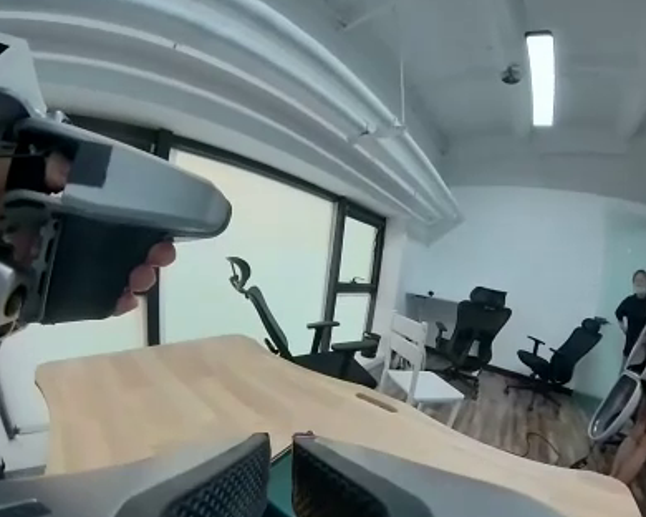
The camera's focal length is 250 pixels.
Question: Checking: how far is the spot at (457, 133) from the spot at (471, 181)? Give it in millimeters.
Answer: About 743 mm, straight-line.

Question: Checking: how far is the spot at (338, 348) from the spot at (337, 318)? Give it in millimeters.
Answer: About 1559 mm, straight-line.

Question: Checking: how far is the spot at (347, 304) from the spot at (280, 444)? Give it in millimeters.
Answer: About 2471 mm, straight-line.

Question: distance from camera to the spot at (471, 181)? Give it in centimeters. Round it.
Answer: Around 357 cm.

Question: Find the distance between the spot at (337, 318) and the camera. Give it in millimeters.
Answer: That's 2719 mm.

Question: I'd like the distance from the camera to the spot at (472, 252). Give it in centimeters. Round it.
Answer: It's roughly 347 cm from the lens.

